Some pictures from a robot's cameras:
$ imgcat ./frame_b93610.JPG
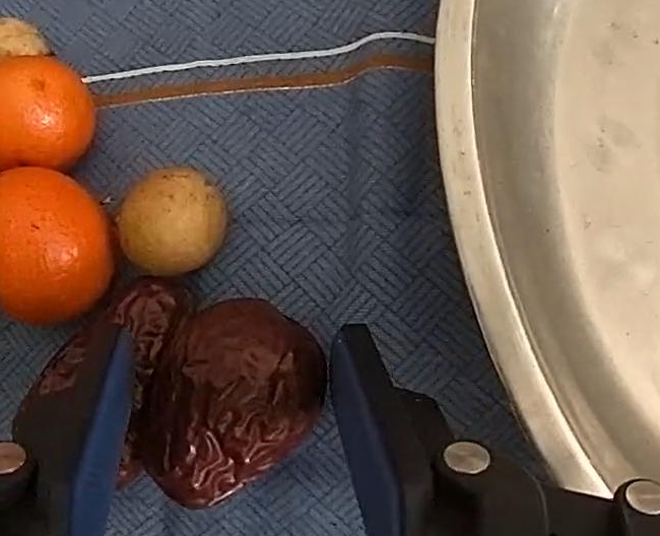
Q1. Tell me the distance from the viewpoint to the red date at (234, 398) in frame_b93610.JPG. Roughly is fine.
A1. about 112 millimetres

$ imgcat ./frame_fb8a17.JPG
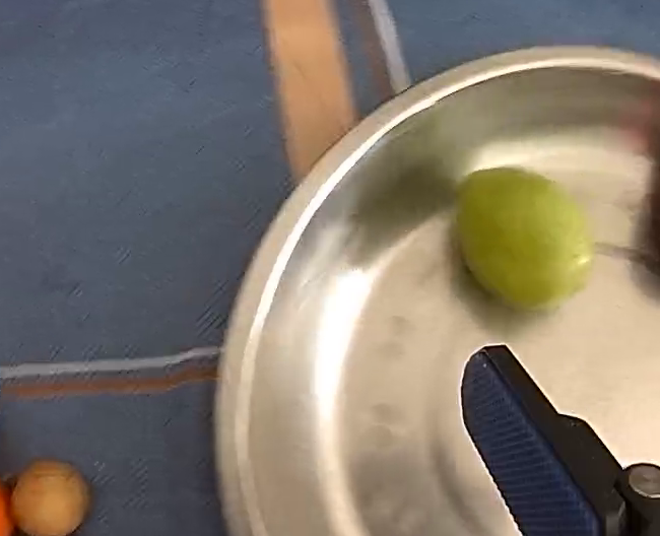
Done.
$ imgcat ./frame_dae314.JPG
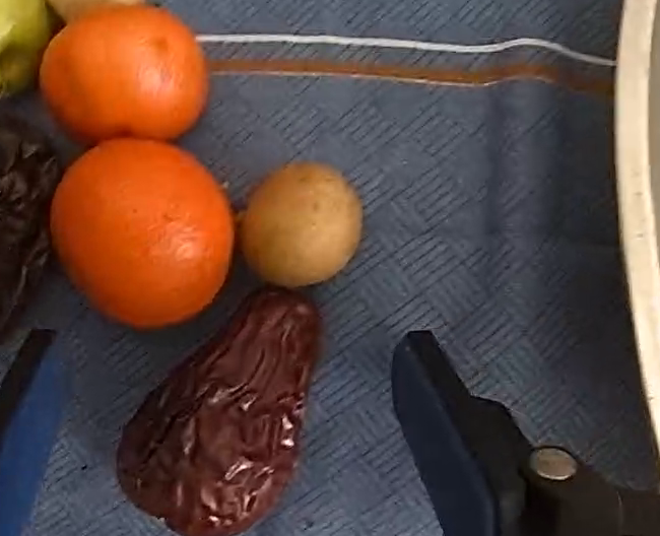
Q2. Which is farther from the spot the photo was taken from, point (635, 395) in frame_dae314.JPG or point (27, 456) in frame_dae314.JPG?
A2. point (635, 395) in frame_dae314.JPG

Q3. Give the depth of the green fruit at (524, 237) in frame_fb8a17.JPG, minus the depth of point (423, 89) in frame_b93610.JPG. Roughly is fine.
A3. 32 millimetres

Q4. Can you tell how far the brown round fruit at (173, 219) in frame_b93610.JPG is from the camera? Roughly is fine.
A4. about 127 millimetres

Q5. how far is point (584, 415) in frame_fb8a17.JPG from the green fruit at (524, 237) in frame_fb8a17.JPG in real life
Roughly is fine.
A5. about 63 millimetres

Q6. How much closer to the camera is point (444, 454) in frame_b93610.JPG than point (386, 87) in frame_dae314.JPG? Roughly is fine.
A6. 55 millimetres

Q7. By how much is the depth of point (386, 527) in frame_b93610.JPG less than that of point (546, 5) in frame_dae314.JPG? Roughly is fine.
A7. 59 millimetres

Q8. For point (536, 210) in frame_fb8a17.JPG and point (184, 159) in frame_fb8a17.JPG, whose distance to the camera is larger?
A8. point (184, 159) in frame_fb8a17.JPG

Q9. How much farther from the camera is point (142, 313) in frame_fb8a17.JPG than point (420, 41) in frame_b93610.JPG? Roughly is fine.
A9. 57 millimetres

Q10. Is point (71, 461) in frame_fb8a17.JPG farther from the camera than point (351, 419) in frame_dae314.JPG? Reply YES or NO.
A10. YES

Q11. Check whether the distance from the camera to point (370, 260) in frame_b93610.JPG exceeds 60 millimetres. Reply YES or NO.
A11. YES

